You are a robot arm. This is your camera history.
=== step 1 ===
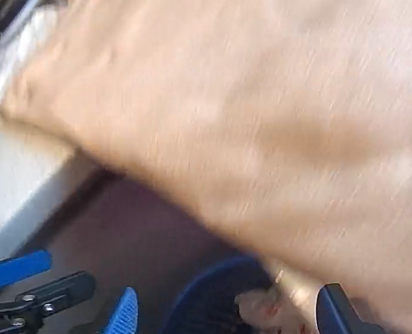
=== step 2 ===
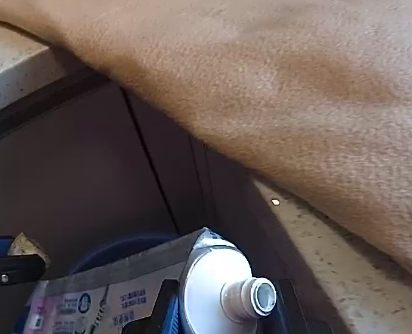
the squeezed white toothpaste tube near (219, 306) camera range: 107 mm.
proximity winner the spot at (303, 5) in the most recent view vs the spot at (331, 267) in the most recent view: The spot at (331, 267) in the most recent view.
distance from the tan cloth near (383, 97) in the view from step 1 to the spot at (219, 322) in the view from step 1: 476 mm.
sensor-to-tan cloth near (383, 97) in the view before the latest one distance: 145 mm.
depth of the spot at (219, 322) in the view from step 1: 532 mm.
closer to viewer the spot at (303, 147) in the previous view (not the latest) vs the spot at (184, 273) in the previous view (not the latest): The spot at (303, 147) in the previous view (not the latest).
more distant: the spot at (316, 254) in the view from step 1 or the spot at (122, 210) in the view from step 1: The spot at (122, 210) in the view from step 1.
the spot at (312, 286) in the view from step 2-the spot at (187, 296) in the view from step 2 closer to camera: The spot at (187, 296) in the view from step 2.
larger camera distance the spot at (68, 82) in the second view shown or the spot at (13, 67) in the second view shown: The spot at (68, 82) in the second view shown.
